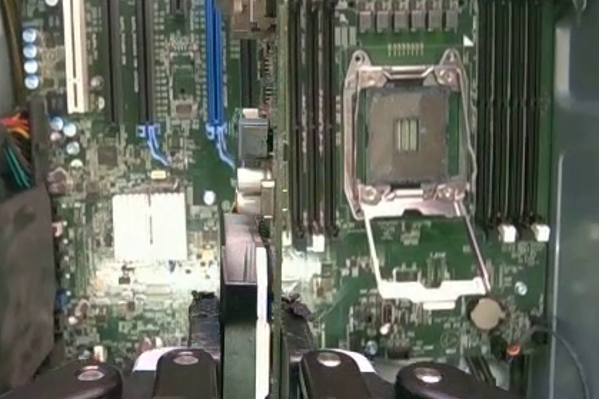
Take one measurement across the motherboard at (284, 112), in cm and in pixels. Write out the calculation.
Real span ≈ 30.4 cm
Opposite edges: (50, 120), (550, 103)
Span in the image = √((550 − 50)² + (120 − 103)²) = 500 px
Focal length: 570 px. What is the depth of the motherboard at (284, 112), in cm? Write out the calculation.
Depth = focal length × real span / span in the image = 570 × 30.4 / 500 = 34.7 cm
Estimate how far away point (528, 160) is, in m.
0.34
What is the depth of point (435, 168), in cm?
34.4
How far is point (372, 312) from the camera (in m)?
0.35
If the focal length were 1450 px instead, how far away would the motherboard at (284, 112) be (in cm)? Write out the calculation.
Depth = focal length × real span / span in the image = 1450 × 30.4 / 500 = 88.2 cm
